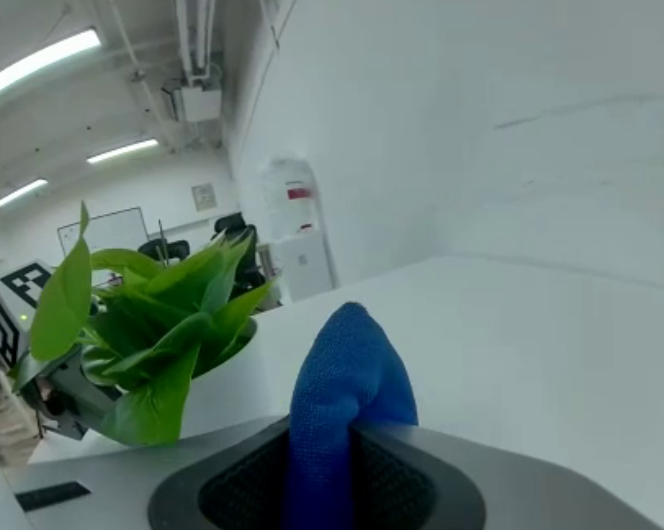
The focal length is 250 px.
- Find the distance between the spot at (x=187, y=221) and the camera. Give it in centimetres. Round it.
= 523
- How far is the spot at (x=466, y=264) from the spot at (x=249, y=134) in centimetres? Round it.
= 292
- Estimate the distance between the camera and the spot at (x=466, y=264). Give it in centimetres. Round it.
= 60
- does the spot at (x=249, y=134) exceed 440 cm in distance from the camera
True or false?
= False
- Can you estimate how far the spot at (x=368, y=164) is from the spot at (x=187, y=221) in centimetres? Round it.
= 554
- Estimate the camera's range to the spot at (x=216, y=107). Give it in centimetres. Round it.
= 317
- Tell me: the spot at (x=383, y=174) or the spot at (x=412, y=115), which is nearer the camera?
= spot at (x=412, y=115)
